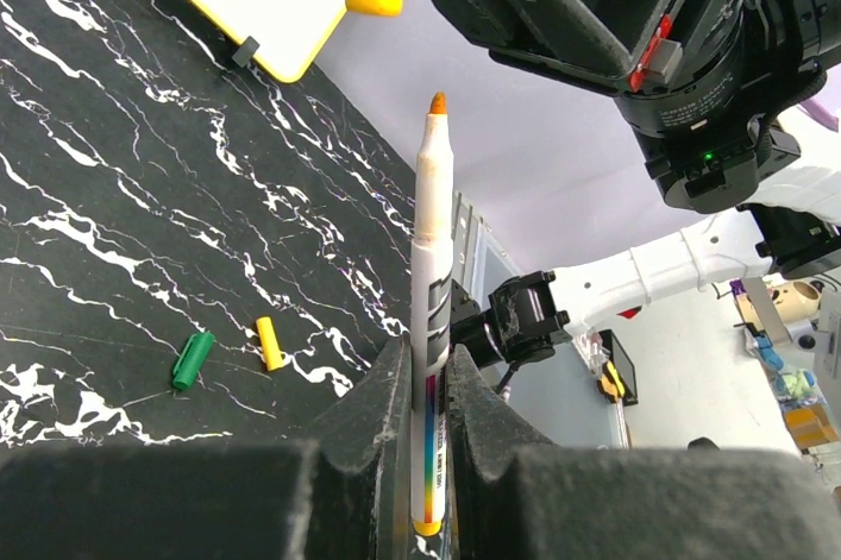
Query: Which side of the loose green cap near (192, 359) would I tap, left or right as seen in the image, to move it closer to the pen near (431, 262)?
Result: left
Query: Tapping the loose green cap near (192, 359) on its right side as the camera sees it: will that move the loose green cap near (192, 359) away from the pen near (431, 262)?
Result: yes
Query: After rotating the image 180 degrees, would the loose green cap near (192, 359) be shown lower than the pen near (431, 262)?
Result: no
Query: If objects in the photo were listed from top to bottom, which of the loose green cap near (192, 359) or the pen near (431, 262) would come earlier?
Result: the pen
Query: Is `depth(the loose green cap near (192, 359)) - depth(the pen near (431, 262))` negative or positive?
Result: positive
